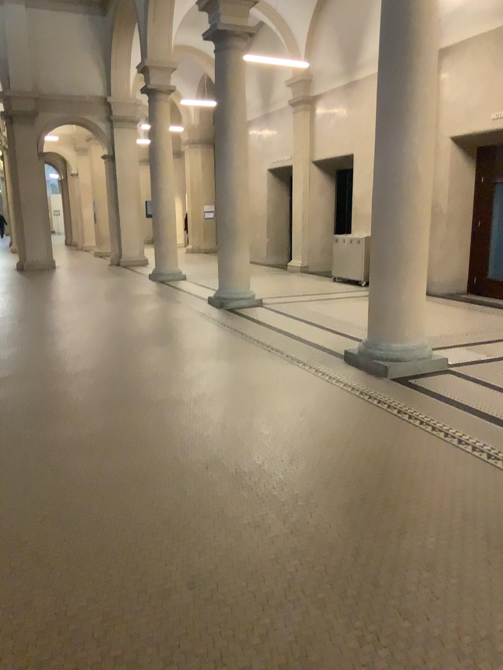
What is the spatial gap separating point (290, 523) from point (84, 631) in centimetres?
109

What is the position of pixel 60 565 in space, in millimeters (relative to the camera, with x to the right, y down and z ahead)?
(-837, 1047, 2447)

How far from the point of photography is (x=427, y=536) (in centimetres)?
264

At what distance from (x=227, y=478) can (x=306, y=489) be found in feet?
1.52

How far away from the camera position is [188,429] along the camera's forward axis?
13.1 ft

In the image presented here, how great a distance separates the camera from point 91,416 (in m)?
4.22

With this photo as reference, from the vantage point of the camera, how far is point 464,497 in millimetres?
2988

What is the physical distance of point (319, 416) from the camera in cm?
420

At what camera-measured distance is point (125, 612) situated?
2160 mm

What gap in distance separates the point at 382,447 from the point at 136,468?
62.0 inches

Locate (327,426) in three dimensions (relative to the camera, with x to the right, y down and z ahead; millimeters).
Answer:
(554, 712, 3994)

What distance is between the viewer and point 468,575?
7.76 ft

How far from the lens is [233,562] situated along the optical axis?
2457 mm

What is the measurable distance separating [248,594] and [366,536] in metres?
0.68

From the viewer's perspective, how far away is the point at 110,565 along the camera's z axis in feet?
8.02

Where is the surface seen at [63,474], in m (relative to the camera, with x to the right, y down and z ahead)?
(-1.11, 0.87, 3.29)

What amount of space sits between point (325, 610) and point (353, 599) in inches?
5.3
